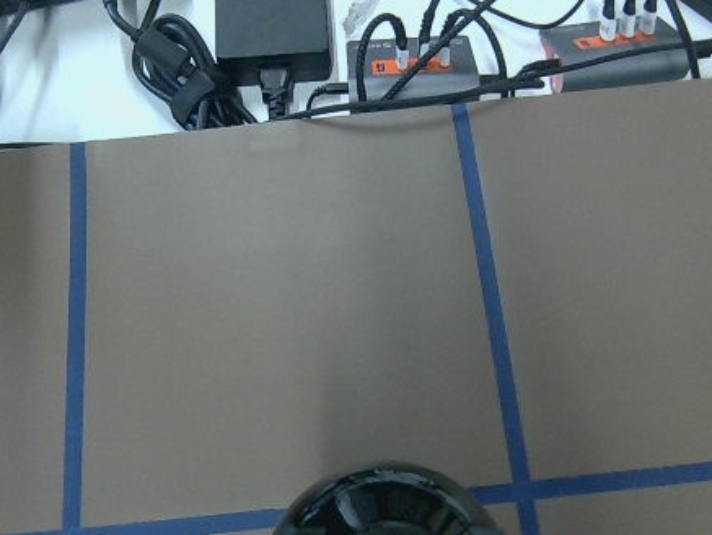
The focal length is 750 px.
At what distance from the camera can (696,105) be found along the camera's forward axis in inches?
19.04

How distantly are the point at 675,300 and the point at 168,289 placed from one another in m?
0.294

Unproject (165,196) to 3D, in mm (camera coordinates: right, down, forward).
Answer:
(-117, -43, 462)

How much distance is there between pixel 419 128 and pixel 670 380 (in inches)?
8.27

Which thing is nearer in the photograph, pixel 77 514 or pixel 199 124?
pixel 77 514

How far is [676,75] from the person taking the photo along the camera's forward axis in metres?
0.537

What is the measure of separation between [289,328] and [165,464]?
101 mm

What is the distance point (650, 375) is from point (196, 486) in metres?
0.258

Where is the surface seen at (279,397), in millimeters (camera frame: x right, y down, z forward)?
(-43, 72, 418)

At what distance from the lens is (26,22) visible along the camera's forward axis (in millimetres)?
594

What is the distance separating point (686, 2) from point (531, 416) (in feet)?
1.227

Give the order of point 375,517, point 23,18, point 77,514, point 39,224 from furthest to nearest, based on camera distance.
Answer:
point 23,18 → point 39,224 → point 77,514 → point 375,517

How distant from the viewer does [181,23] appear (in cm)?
55.9

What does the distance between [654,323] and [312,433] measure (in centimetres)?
20.4

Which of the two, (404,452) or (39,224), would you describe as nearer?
(404,452)

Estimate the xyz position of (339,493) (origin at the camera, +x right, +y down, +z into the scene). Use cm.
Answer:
(-0.4, 5.5, 18.0)

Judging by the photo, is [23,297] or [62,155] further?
[62,155]

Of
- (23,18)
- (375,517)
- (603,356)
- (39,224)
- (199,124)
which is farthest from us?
(23,18)

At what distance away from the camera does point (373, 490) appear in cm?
17.8

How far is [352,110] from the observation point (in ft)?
1.556

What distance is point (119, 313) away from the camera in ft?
1.429

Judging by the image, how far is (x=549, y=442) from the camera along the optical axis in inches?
16.06

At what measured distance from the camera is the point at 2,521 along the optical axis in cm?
39.4
